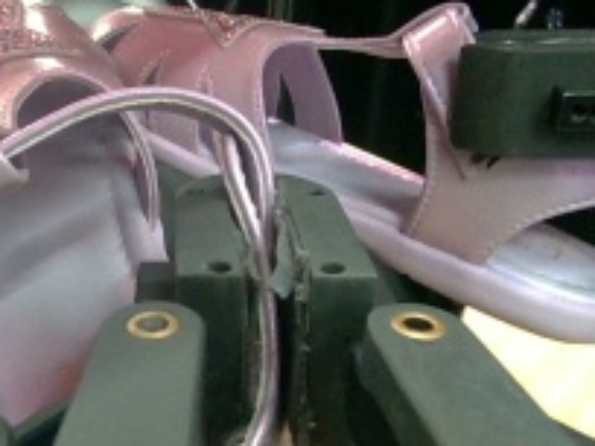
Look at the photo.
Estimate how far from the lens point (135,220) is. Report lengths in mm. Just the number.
134
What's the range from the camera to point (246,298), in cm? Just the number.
8.7
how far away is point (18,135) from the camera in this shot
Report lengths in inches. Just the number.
4.1
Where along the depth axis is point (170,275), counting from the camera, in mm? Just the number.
90
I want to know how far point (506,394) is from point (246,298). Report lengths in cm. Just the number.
3.5
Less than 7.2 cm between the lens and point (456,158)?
no
